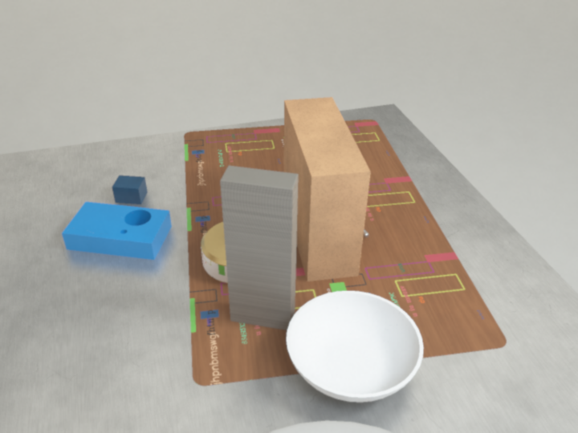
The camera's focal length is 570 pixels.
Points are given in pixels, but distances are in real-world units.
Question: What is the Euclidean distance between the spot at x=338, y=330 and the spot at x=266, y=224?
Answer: roughly 152 mm

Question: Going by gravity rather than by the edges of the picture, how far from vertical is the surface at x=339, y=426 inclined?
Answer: roughly 75°

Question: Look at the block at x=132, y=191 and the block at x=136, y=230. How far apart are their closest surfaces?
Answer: roughly 37 mm

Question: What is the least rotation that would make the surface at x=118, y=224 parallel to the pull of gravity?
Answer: roughly 90°

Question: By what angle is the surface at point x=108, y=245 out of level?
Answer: roughly 90°

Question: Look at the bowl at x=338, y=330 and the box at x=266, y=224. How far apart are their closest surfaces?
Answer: roughly 9 mm

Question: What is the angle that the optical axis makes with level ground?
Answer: roughly 37°

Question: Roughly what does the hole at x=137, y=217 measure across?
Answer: roughly 33 mm

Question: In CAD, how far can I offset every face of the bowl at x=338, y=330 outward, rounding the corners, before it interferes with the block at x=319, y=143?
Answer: roughly 58 mm

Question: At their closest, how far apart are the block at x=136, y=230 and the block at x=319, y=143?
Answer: roughly 154 mm

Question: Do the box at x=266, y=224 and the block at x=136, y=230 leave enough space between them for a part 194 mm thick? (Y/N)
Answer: N

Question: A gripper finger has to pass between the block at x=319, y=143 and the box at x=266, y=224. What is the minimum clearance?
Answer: roughly 53 mm

